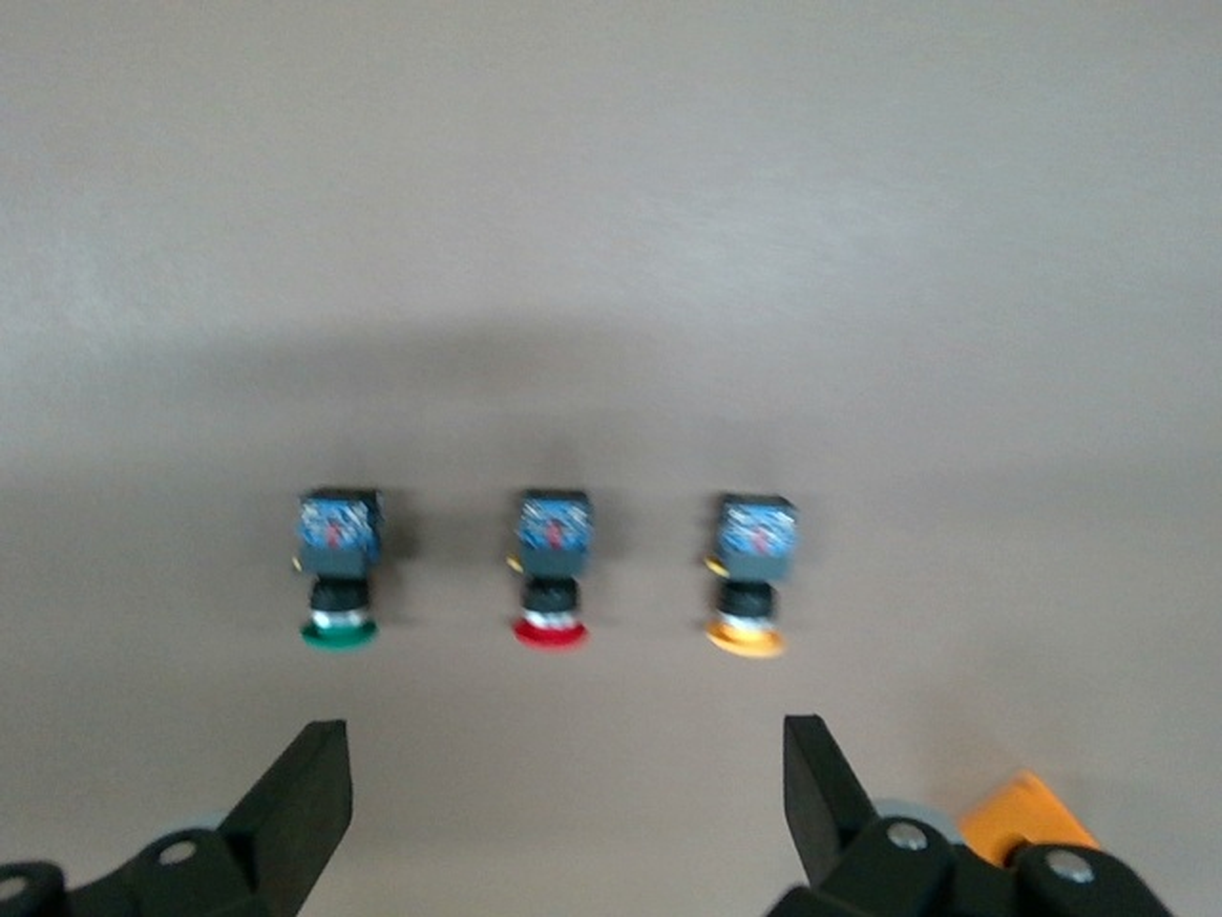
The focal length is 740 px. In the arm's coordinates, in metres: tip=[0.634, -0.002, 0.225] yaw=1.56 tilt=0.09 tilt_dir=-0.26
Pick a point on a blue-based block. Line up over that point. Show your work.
Blue-based block: pixel (558, 516)
Going straight down, the gripper lands at: (599, 490)
Gap right in the image ≈ -0.019 m
Gap up in the image ≈ -0.006 m
Image right, in the arm's axes = (cos(yaw), sin(yaw)) = (cos(1.56), sin(1.56)) = (0.011, 1.000)
Image up, in the arm's axes = (-sin(yaw), cos(yaw)) = (-1.000, 0.011)
Move = gap right * image right + gap up * image up = -0.019 * (0.011, 1.000) + (-0.006) * (-1.000, 0.011) = (0.006, -0.019) m
Target = tip + move = (0.634, -0.002) + (0.006, -0.019) = (0.640, -0.021) m
Length of the move = sqrt(0.006^2 + (-0.019)^2) = 0.01992 m
Lined up to begin with (within 0.02 m)? 0.01992 < 0.02, so yes
